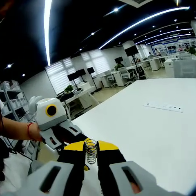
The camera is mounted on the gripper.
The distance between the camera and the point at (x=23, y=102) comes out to 2.2 m.
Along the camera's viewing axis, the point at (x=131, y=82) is 3.7 m out.
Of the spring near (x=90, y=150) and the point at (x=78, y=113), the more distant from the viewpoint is the point at (x=78, y=113).
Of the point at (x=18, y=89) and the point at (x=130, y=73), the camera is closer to the point at (x=18, y=89).
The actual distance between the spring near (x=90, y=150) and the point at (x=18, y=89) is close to 3.6 m.
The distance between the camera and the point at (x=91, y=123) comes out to 0.6 m.
